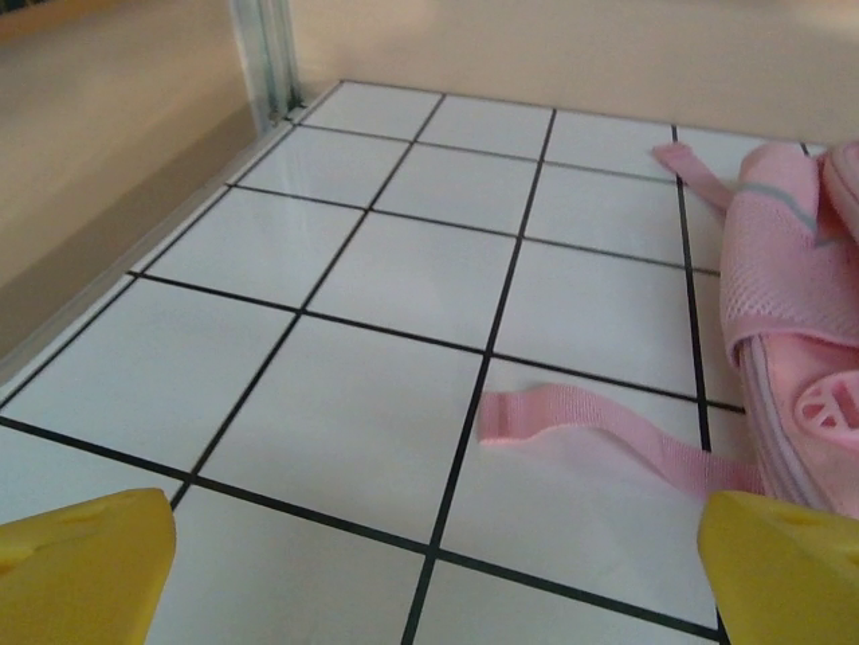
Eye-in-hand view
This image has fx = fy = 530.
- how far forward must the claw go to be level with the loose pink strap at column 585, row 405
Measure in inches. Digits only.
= 4.9
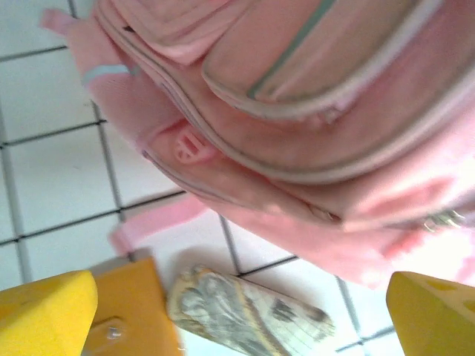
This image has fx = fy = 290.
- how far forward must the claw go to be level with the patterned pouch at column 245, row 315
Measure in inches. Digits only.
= 4.3
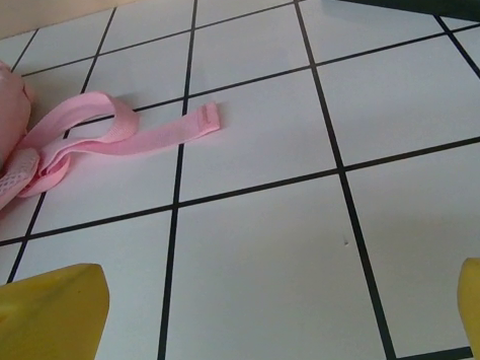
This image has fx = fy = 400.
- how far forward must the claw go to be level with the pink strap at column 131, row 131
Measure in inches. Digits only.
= 7.6
